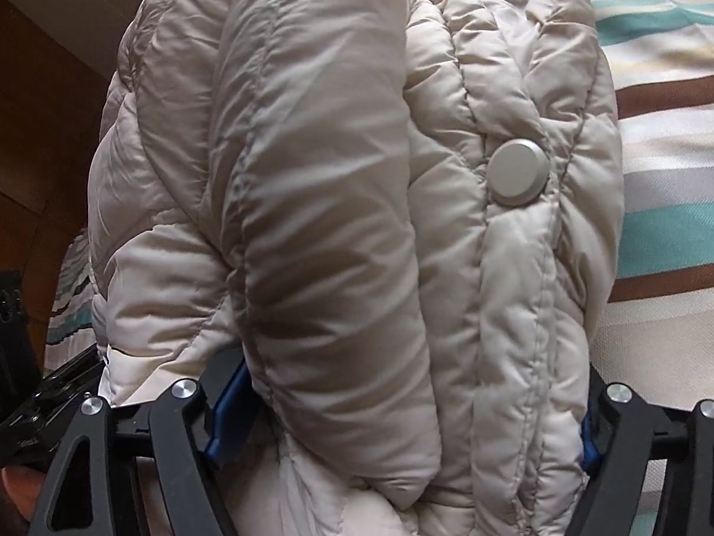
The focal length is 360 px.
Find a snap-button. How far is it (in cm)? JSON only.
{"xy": [517, 171], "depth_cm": 7.5}
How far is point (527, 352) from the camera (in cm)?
6.5
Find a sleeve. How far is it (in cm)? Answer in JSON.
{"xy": [319, 189], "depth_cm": 6.3}
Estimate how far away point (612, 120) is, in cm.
8.0
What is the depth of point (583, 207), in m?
0.07
